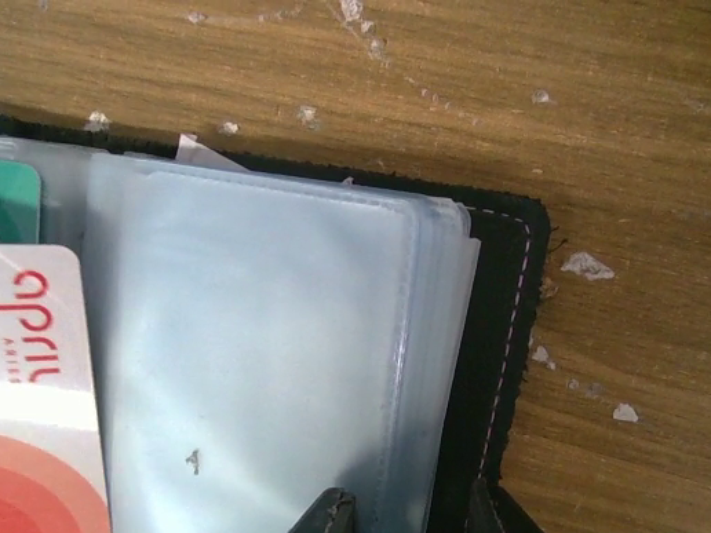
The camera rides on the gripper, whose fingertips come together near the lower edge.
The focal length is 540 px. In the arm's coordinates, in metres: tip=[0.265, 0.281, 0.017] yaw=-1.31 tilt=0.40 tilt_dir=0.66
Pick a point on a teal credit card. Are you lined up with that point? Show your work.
Teal credit card: pixel (4, 186)
Going straight down, the gripper lands at: (415, 517)
Error right in the picture ≈ -0.071 m
Error up in the picture ≈ 0.059 m
Picture right, in the arm's axes = (cos(yaw), sin(yaw)) = (cos(-1.31), sin(-1.31)) = (0.258, -0.966)
Picture up, in the arm's axes = (-sin(yaw), cos(yaw)) = (0.966, 0.258)
Move = error right × picture right + error up × picture up = -0.071 × (0.258, -0.966) + 0.059 × (0.966, 0.258) = (0.039, 0.084) m
Target = tip + move = (0.265, 0.281) + (0.039, 0.084) = (0.304, 0.365) m
Length of the move = √(0.039² + 0.084²) = 0.093 m
Lined up (within 0.02 m)? 0.093 ≥ 0.02, so no
